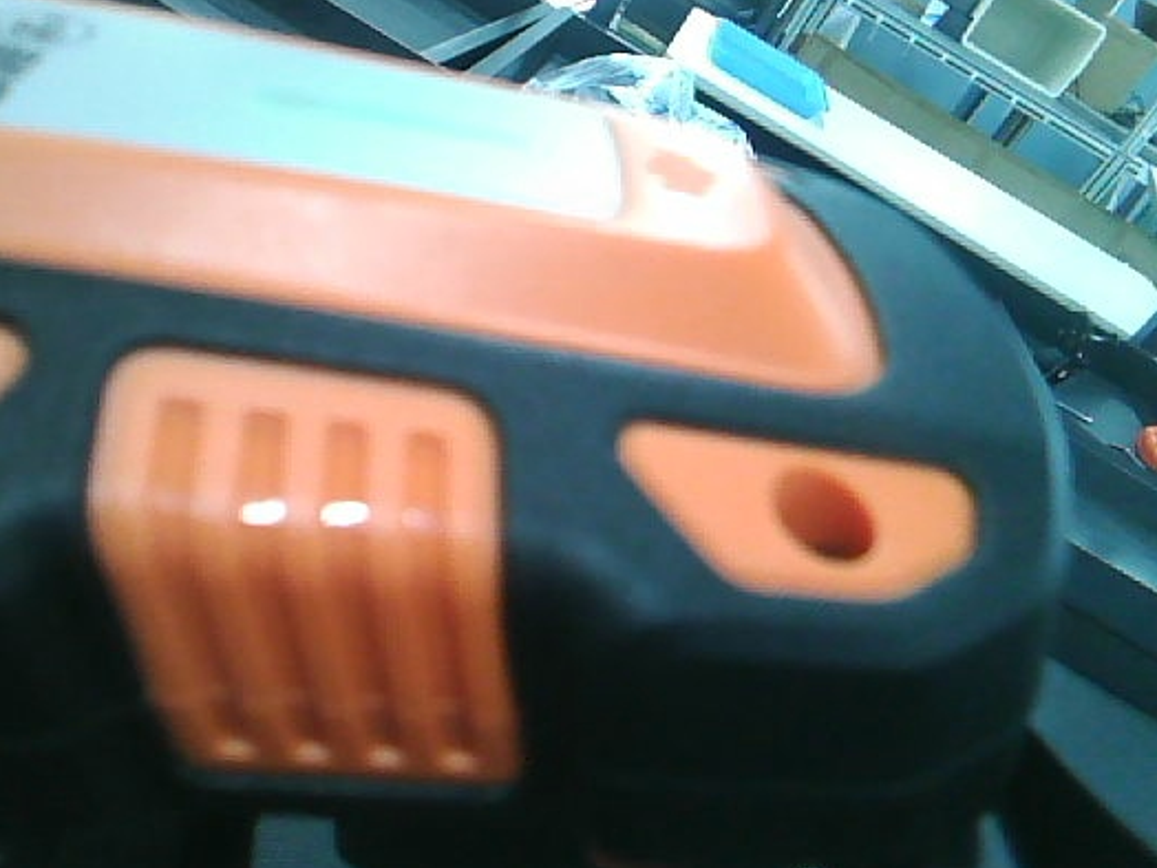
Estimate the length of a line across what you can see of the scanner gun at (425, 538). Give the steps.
Real size: about 5.5 cm
Edge pixels: (408, 822), (453, 75)
Size in pixels = sqrt((453 - 408)^2 + (822 - 75)^2) = 748 px
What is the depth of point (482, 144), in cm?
7.9
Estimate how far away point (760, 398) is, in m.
0.063
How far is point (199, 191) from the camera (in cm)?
6.6
